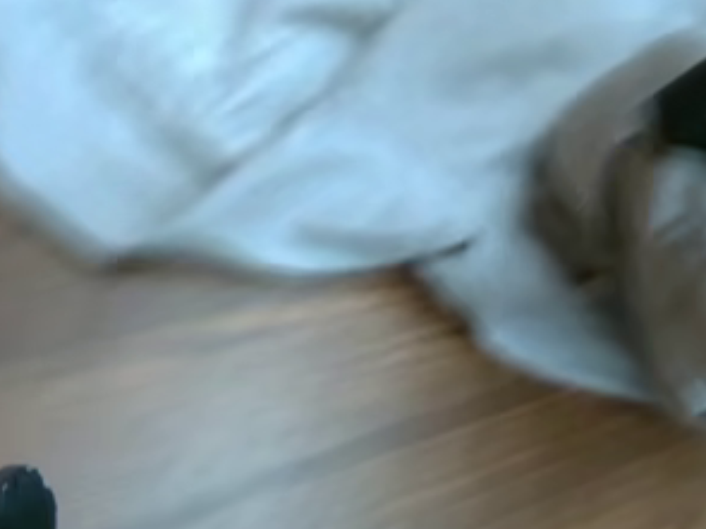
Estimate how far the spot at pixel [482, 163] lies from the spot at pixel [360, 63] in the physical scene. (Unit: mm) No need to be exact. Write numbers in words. eighty-three millimetres
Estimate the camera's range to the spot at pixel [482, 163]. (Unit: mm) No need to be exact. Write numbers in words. three hundred seventy-two millimetres
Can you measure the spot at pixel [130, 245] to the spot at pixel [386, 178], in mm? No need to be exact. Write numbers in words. one hundred eighteen millimetres
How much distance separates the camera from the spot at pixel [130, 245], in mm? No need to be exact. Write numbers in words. three hundred fifty-one millimetres
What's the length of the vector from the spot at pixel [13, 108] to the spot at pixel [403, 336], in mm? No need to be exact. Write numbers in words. two hundred four millimetres
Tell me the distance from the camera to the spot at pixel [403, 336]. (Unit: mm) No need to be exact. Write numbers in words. three hundred seventy-four millimetres
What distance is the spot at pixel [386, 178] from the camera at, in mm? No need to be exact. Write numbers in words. three hundred sixty-six millimetres
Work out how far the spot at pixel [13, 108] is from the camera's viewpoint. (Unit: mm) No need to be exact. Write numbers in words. three hundred fifty-eight millimetres
